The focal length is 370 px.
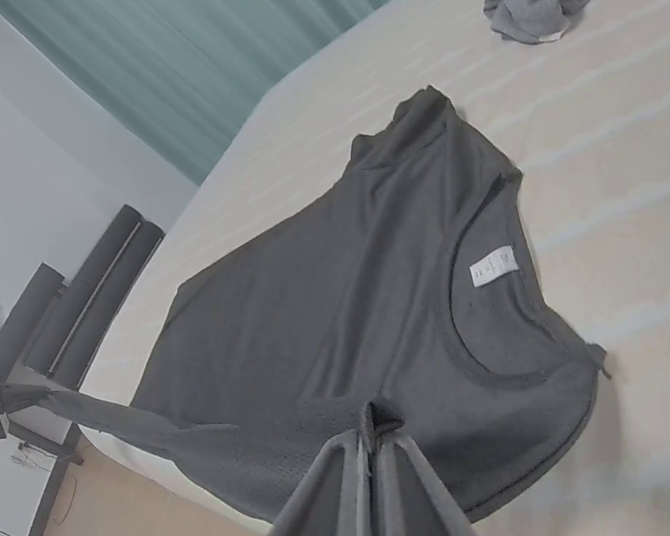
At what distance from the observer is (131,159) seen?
2.43 m

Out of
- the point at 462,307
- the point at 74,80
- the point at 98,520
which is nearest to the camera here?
the point at 462,307

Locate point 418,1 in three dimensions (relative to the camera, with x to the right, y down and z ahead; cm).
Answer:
(22.3, -73.5, 87.3)

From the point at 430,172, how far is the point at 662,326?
24.8cm

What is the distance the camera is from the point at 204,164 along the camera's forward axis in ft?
8.58

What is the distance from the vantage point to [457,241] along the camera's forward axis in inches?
10.77

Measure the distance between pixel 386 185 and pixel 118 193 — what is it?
248.6cm

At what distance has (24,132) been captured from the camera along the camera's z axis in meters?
1.88

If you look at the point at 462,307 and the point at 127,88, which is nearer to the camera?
the point at 462,307

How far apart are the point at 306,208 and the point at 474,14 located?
45.3 cm

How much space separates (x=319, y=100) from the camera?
0.84m

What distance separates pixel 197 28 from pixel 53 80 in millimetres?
1192

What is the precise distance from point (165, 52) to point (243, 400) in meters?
2.24

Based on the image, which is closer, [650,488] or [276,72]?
[650,488]

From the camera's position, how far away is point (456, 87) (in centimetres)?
42.1

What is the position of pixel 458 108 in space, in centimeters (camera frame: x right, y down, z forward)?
(13.9, -18.1, 39.0)

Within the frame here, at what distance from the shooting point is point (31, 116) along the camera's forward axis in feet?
6.24

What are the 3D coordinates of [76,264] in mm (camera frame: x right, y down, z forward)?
(-1599, -6, 2073)

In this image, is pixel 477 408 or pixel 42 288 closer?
pixel 477 408

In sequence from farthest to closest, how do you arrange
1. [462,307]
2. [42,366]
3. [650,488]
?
[42,366] → [462,307] → [650,488]

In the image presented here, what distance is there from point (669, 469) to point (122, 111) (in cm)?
299.7

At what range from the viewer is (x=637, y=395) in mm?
141

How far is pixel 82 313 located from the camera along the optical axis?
6.576 feet
